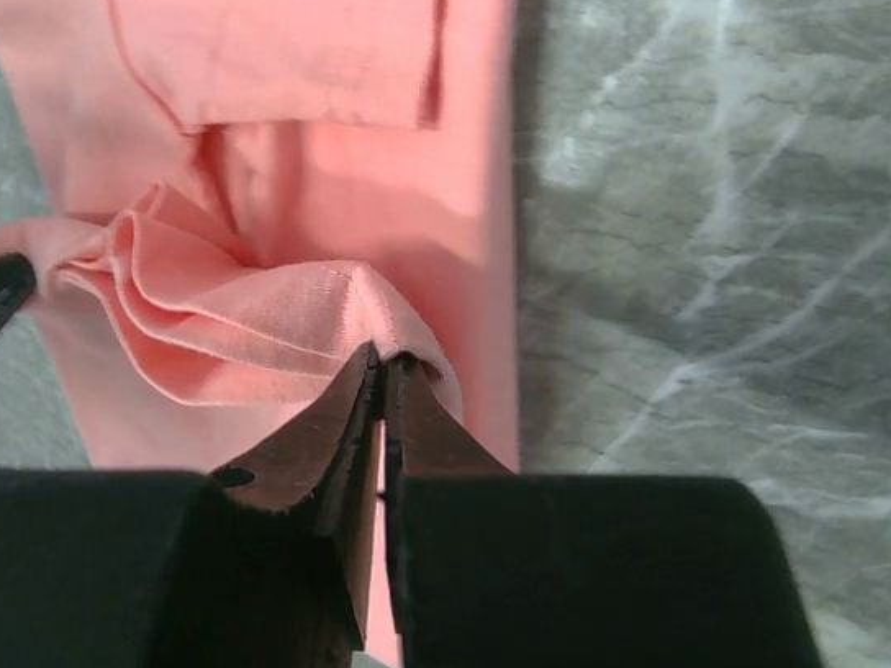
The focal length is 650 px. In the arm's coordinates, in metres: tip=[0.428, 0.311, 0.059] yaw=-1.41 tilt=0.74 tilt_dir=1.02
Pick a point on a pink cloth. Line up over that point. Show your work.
Pink cloth: pixel (259, 76)
Spot straight below the gripper: (448, 312)
Error right in the picture ≈ -0.055 m
Error up in the picture ≈ 0.056 m
Picture right, in the arm's axes = (cos(yaw), sin(yaw)) = (cos(-1.41), sin(-1.41)) = (0.160, -0.987)
Picture up, in the arm's axes = (-sin(yaw), cos(yaw)) = (0.987, 0.160)
Move = error right · picture right + error up · picture up = -0.055 · (0.160, -0.987) + 0.056 · (0.987, 0.160) = (0.046, 0.063) m
Target = tip + move = (0.428, 0.311) + (0.046, 0.063) = (0.474, 0.374) m
Length of the move = √(0.046² + 0.063²) = 0.078 m
Lined up before moving (within 0.02 m)? 0.078 ≥ 0.02, so no
